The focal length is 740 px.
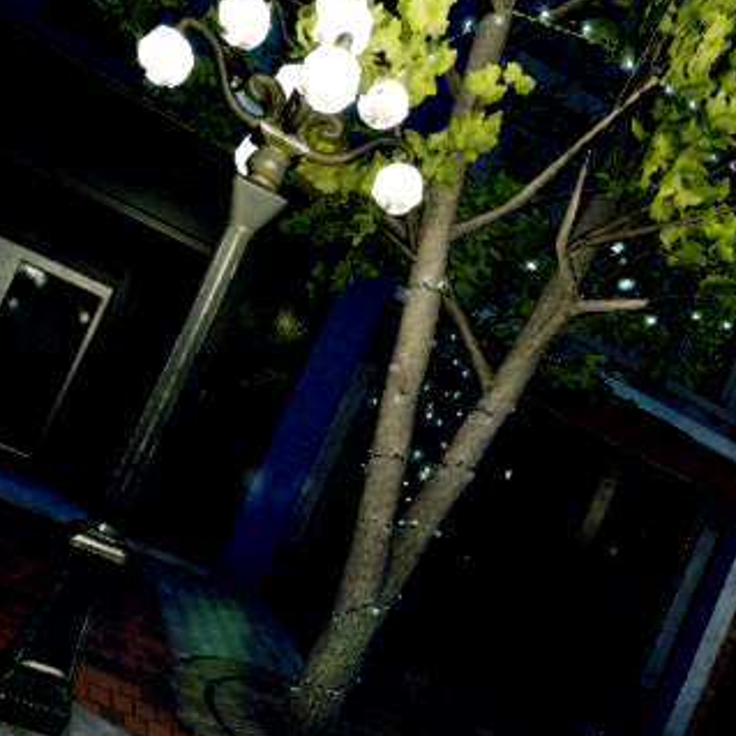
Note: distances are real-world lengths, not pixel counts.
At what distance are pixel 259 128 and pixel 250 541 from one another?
15.7 feet

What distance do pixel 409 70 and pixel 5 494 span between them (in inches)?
204

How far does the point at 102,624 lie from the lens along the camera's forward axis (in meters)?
4.65

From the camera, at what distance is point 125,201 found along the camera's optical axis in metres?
6.84

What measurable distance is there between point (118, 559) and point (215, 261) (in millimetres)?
1421

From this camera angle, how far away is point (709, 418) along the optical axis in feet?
32.1

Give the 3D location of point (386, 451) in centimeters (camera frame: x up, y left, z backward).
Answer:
(-49, -8, -435)

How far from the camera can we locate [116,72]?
686cm

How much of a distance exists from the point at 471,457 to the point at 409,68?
2.29m

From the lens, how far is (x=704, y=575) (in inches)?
380

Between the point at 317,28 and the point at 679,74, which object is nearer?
the point at 317,28

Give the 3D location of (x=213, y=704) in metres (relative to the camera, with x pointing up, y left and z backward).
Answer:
(-1.97, 0.91, -4.17)

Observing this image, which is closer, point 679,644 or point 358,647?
point 358,647

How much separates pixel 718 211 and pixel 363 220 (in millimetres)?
1689

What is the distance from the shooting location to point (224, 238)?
3.38 metres

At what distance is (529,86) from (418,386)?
1.67 metres

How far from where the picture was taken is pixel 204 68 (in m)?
4.38

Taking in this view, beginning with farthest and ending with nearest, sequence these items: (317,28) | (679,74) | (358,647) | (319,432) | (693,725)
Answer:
(693,725), (319,432), (358,647), (679,74), (317,28)

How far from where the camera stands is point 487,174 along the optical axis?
6.22m

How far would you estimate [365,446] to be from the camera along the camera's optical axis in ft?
26.2

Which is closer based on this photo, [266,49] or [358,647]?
[358,647]

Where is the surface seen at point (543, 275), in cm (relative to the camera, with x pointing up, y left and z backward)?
(68, -125, -571)

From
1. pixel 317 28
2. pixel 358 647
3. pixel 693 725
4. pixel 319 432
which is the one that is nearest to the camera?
pixel 317 28
